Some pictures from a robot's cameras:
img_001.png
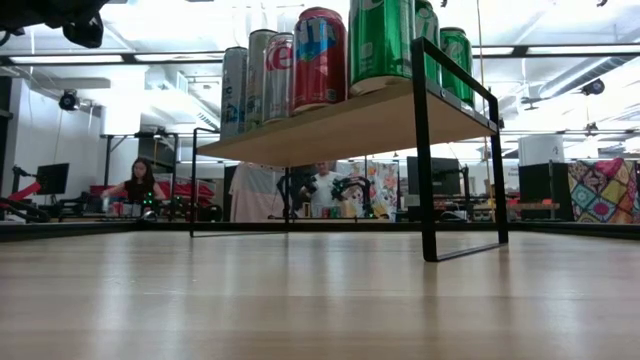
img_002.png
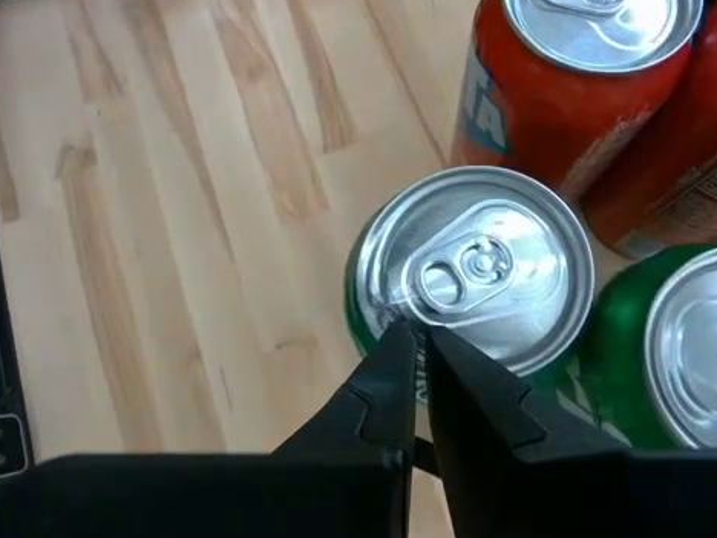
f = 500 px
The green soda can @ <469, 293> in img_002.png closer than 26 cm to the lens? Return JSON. {"result": true}
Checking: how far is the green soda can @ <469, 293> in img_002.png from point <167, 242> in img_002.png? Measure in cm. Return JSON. {"result_cm": 35.5}
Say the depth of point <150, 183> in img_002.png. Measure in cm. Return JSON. {"result_cm": 43.3}
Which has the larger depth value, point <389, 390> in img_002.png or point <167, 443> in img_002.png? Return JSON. {"result": "point <167, 443> in img_002.png"}
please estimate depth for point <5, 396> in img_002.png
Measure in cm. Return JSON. {"result_cm": 39.1}
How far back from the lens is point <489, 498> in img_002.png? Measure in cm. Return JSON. {"result_cm": 6.4}
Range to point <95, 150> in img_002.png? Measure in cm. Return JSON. {"result_cm": 44.6}
